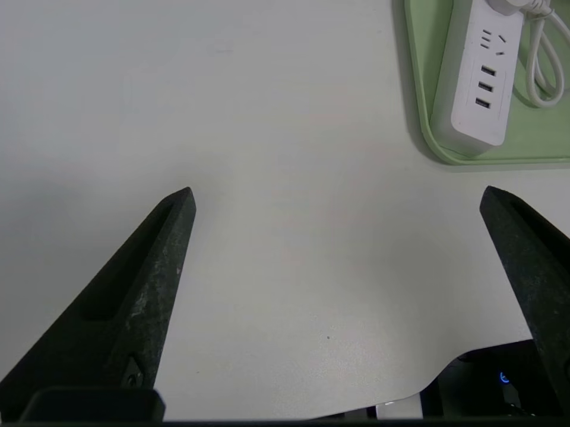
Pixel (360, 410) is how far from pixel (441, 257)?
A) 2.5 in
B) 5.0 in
B
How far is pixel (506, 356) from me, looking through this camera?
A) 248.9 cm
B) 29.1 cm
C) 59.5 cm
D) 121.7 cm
B
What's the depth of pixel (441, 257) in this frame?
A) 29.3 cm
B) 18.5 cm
A
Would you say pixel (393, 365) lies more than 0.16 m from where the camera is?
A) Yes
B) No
A
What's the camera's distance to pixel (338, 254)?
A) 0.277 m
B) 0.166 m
A
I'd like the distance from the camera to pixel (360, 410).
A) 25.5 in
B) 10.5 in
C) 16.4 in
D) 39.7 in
B
